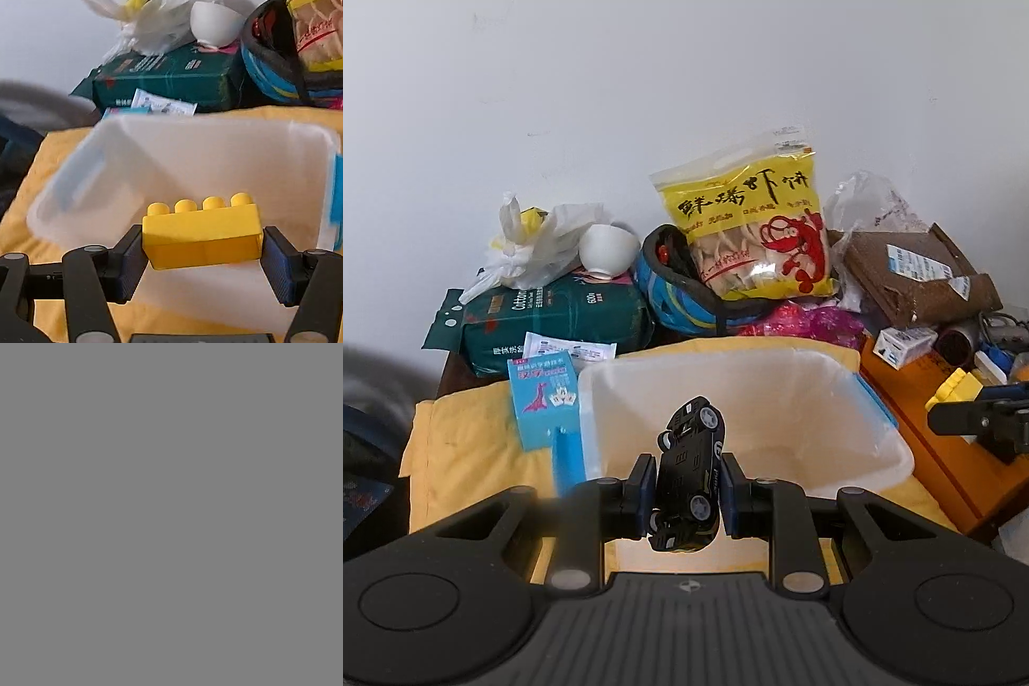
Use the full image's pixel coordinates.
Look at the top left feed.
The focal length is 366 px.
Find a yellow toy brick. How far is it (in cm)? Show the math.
Position in the image: (203, 236)
Edge pixels: (199, 209), (205, 266)
Size in pixels = sqrt((205 - 199)**2 + (266 - 209)**2) = 57 px
Physical size ~ 2.1 cm
Depth = focal length * physical size / size in pixels = 366 * 2.1 / 57 = 13.5 cm
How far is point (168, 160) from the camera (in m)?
0.44
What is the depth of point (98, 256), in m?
0.10
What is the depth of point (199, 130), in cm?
39.5
